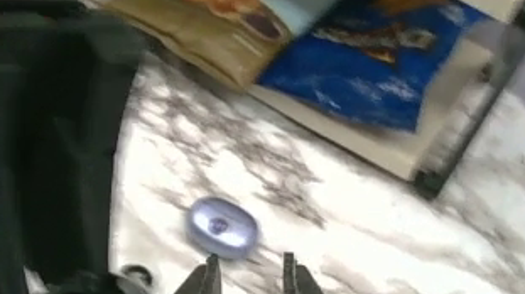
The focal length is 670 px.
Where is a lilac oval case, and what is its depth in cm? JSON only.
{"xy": [223, 228], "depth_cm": 55.7}
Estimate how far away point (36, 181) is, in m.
0.241
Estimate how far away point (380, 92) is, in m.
0.608
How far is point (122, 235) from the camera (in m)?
0.565
